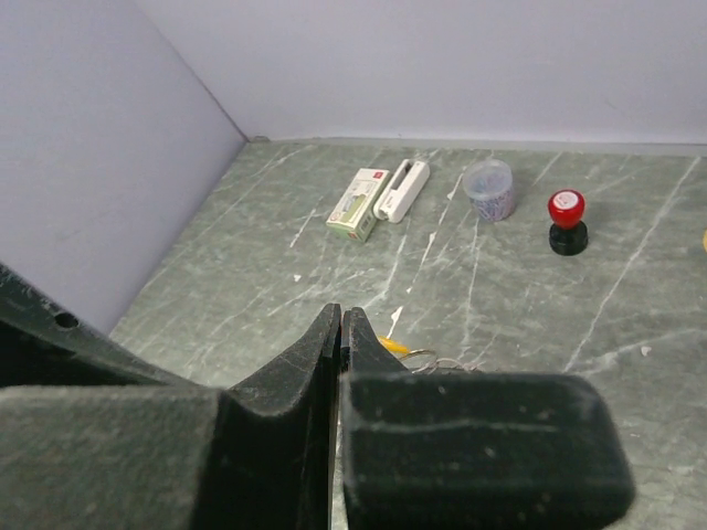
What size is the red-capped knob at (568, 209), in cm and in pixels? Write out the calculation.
True span ~ 4.1 cm
Edge pixels: (559, 191), (576, 225)
Span in the image = sqrt((576 - 559)**2 + (225 - 191)**2) = 38 px
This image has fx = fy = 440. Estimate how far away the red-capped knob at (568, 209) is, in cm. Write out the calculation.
Depth = focal length * true span / span in the image = 440 * 4.1 / 38 = 47.5 cm
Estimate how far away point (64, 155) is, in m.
0.678
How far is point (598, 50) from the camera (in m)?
0.477
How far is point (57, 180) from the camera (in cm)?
67.6
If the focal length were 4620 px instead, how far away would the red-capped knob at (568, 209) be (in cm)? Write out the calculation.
Depth = focal length * true span / span in the image = 4620 * 4.1 / 38 = 498.5 cm
